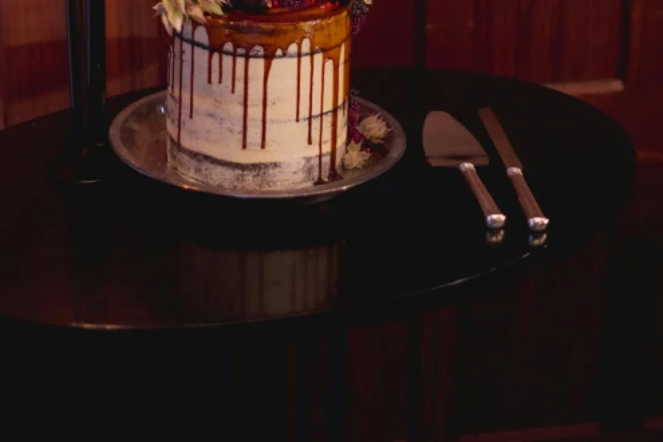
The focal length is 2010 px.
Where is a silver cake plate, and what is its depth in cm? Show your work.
Pixel: (156, 165)
Edge pixels: (110, 141), (389, 168)
Span in pixels = √((389 - 110)² + (168 - 141)²) = 280 px
Actual span ≈ 25.4 cm
Depth = focal length · actual span / span in pixels = 2010 · 25.4 / 280 = 182.3 cm
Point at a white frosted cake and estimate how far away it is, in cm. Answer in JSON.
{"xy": [257, 47], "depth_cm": 169.1}
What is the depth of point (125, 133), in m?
1.83
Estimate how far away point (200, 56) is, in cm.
171.1
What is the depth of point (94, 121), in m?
1.82
